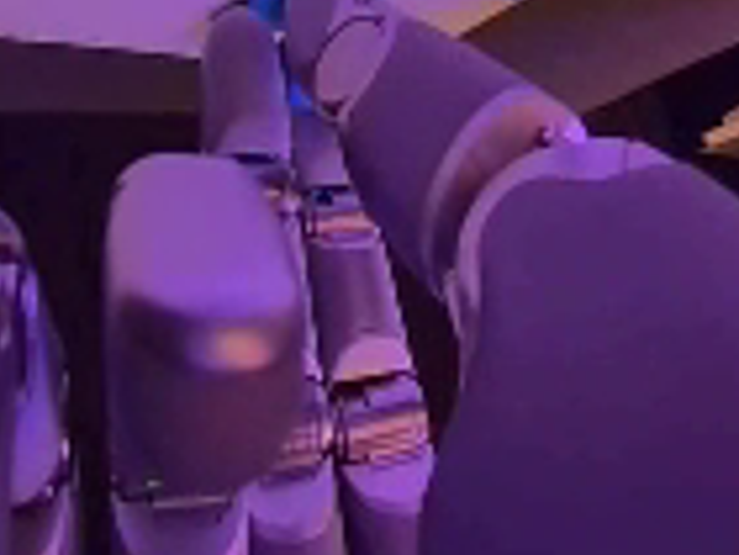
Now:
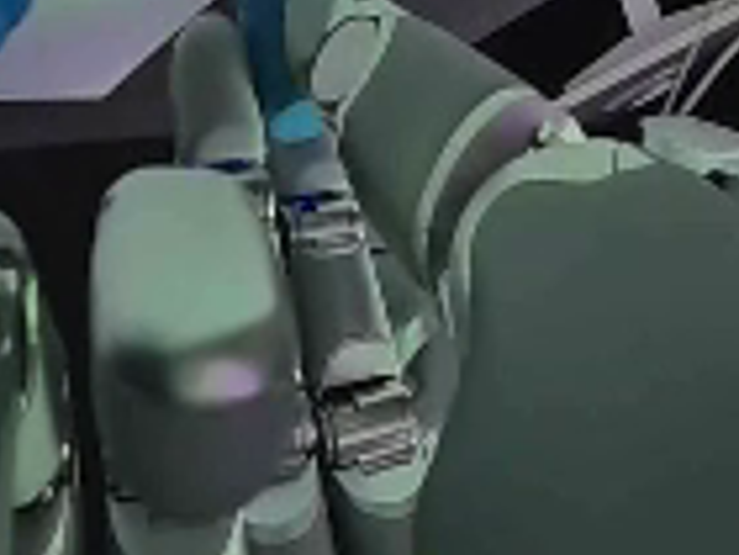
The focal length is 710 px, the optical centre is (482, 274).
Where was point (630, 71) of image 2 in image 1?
out of view
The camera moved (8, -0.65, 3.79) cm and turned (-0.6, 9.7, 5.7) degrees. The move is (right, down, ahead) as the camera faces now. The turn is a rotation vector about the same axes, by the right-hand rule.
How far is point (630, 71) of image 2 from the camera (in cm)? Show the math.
Match in image 1: out of view, so can't triangulate
Depth ≈ 177.2 cm
